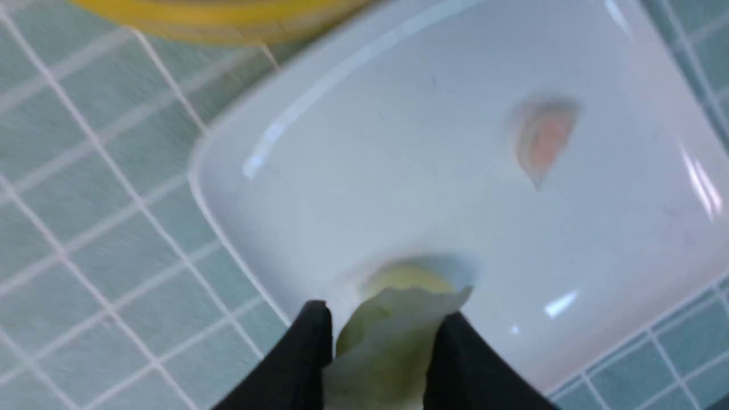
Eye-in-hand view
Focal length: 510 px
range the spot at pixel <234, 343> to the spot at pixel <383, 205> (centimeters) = 10
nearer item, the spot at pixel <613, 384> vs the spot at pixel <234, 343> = spot at pixel <234, 343>
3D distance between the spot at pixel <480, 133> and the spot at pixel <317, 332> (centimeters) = 18
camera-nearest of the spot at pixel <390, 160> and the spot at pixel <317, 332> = spot at pixel <317, 332>
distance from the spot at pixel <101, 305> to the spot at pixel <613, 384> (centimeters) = 29
